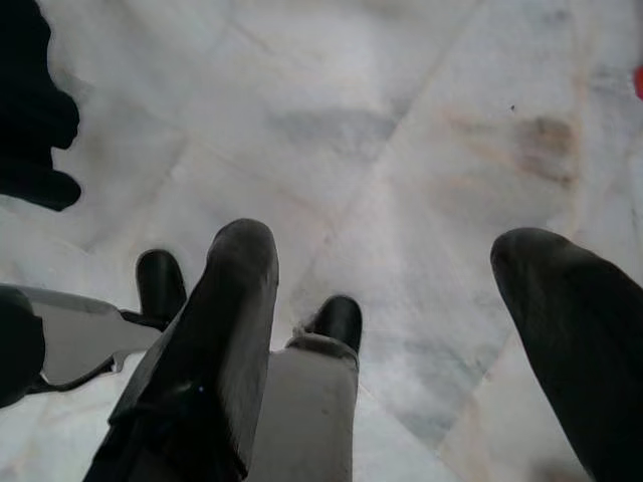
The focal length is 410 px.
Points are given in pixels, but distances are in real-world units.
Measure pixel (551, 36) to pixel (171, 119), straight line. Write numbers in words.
Fifty-nine centimetres.
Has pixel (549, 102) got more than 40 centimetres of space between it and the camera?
Yes.
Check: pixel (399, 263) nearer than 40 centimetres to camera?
No.
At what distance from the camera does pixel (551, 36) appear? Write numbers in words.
Sixty-one centimetres.
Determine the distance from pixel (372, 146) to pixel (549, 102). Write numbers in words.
Twenty-eight centimetres.
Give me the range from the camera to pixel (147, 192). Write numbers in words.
Sixty-three centimetres.
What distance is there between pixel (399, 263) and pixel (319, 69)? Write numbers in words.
Thirty-two centimetres.
